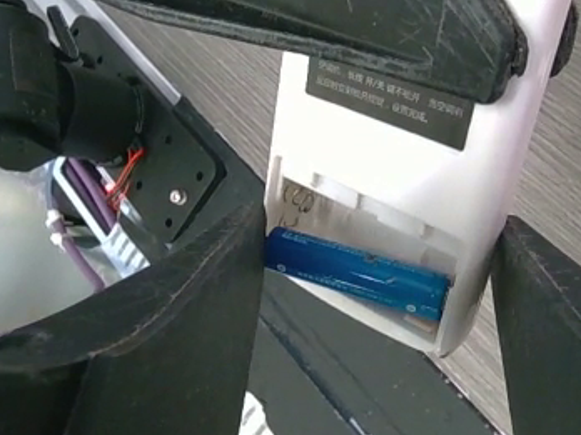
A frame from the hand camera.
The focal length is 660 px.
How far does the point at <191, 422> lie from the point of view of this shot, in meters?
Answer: 0.101
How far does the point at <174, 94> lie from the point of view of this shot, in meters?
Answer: 0.468
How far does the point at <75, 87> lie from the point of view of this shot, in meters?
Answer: 0.424
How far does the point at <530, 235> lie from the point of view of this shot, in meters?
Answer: 0.121
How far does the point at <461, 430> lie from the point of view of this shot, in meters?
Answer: 0.336
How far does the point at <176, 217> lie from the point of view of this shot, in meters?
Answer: 0.449
